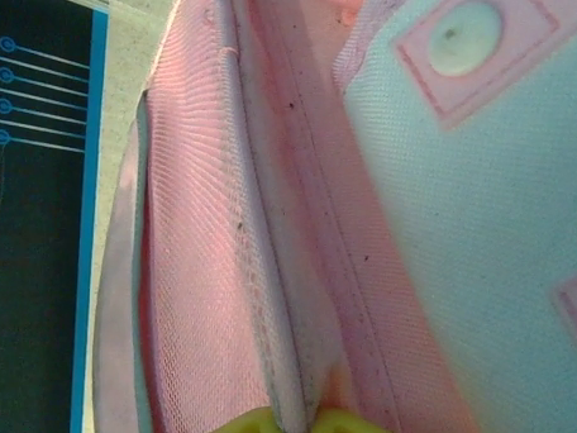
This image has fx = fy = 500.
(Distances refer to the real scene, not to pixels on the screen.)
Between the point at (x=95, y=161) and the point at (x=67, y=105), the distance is 84 millimetres.
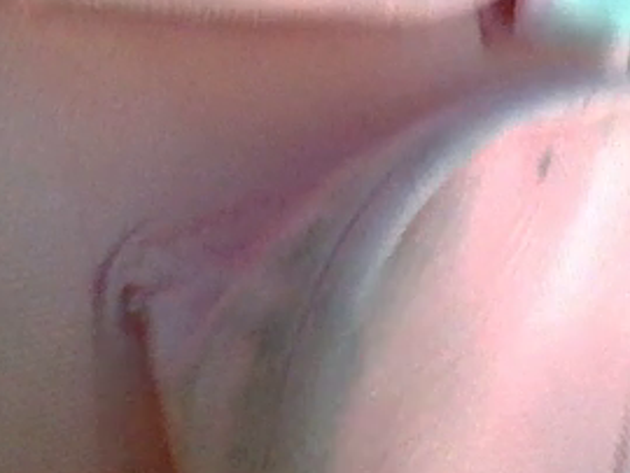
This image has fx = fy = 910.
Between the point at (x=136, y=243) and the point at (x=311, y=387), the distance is 29 millimetres.
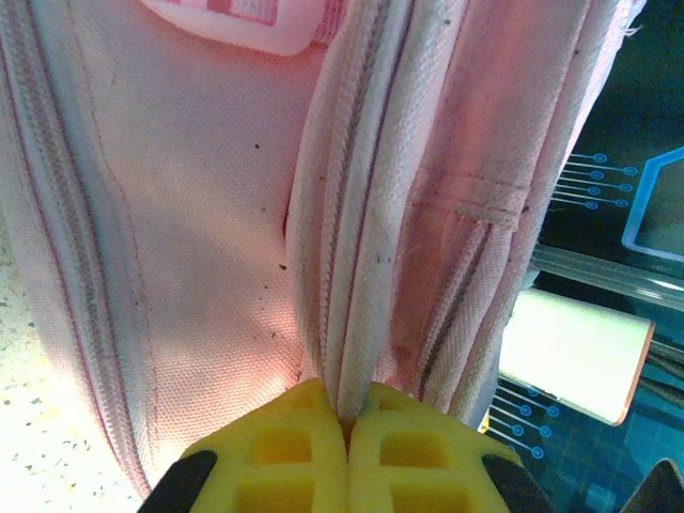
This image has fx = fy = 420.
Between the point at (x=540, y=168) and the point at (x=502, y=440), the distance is 747 millimetres.
